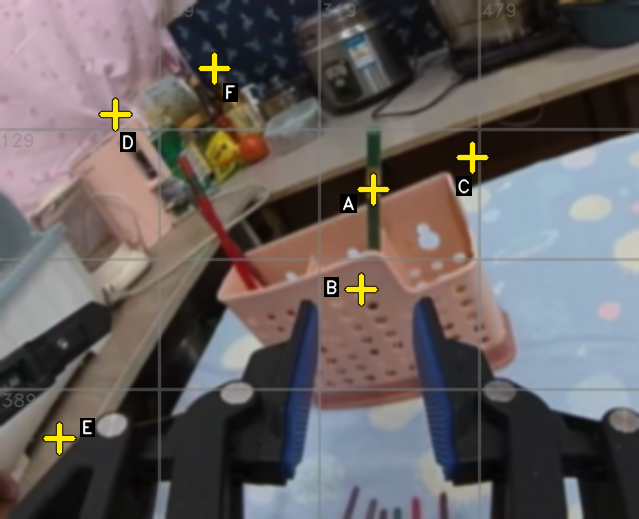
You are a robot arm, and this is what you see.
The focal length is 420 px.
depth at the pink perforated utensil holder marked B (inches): 10.6
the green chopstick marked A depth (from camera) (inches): 8.8
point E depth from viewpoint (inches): 16.6
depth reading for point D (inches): 40.6
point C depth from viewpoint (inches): 30.0
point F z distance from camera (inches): 51.0
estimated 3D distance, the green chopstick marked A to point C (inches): 24.6
